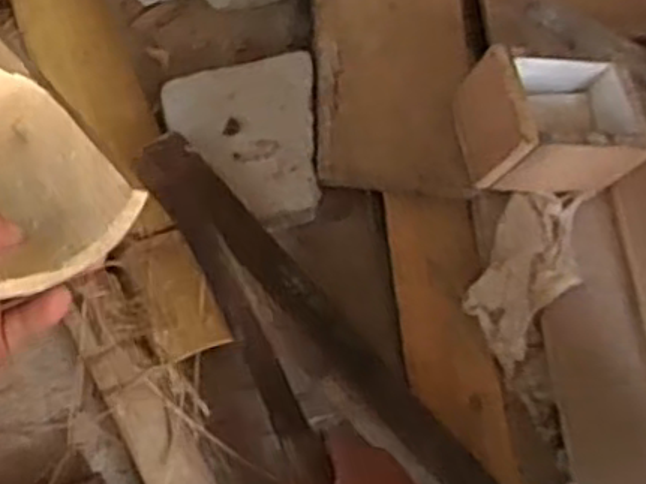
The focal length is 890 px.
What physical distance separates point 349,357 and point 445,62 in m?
0.387

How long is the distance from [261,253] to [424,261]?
21.7 centimetres

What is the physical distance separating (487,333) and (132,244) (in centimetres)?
39.9

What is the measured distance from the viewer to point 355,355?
94.2cm

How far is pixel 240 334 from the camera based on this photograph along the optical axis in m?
0.755

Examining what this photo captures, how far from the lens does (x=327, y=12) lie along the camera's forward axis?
1.109 meters

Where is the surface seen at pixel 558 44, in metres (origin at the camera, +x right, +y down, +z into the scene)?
(0.283, -0.250, 1.197)

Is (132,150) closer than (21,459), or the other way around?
(21,459)

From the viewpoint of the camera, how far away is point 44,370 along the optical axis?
2.992 ft

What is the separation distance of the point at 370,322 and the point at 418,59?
0.316m

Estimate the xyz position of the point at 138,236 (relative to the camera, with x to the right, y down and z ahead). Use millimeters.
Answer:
(-198, -5, 947)

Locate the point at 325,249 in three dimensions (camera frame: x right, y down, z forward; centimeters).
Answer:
(-0.2, 0.8, 106.1)

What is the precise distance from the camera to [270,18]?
117.3 centimetres

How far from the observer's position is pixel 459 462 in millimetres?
940

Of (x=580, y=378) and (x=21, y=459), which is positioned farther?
(x=580, y=378)

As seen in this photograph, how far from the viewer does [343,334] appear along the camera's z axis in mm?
940

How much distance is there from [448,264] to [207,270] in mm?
379

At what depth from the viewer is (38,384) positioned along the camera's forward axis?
2.967 ft

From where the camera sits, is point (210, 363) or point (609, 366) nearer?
point (210, 363)

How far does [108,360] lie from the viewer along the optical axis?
34.25 inches

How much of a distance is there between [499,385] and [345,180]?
0.273m
